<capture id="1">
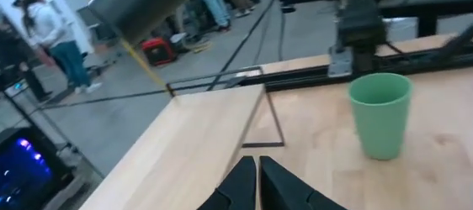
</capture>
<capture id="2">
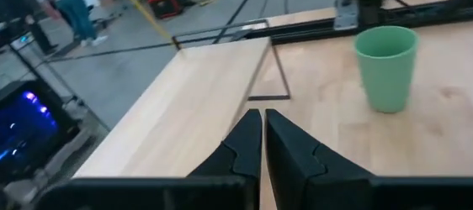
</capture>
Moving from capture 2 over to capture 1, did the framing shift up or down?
up
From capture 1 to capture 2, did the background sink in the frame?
no
